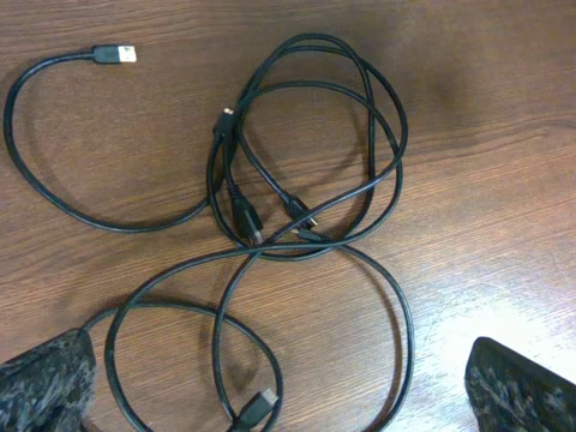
Depth comparison between point x=113, y=147 and point x=508, y=275: which is farther? point x=508, y=275
If I drew a straight line from point x=508, y=275 to point x=565, y=393, how long would it be? Measure in centimetres. 35.4
Say the depth of point x=358, y=179. Measure in centimetres. 35.8
